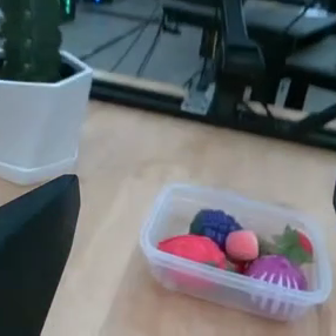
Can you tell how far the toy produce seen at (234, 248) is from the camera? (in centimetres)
roughly 36.2 cm
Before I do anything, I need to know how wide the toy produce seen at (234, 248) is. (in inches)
roughly 1.2 in
